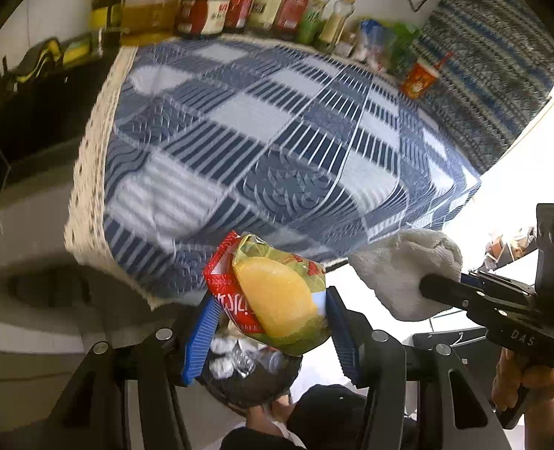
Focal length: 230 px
Does the spot at (x=314, y=133) lie beyond 20 in of the camera? (Y/N)
N.
Give the depth of the spot at (x=95, y=259) relative to the camera. Measure in inches. Tell me briefly.
Roughly 5.3 in.
Who's farther from the camera here, the spot at (x=272, y=282) or the spot at (x=443, y=211)? Tell me briefly.
Probably the spot at (x=443, y=211).
How far would I have to move to get from the spot at (x=95, y=259) to the spot at (x=407, y=203) in a straight line, in inches? Tell me briefly.
Roughly 14.7 in in a straight line.
Is distance camera to the spot at (x=255, y=191) smaller than 13 in? (Y/N)
Y.
Where along the depth axis is the spot at (x=278, y=260), counting from the camera, in inches? Answer in a sentence.
I'd say 4.4 in.
If I'm looking through this camera, how far away is the spot at (x=407, y=203), in inches? Tell me briefly.
Close to 11.6 in.
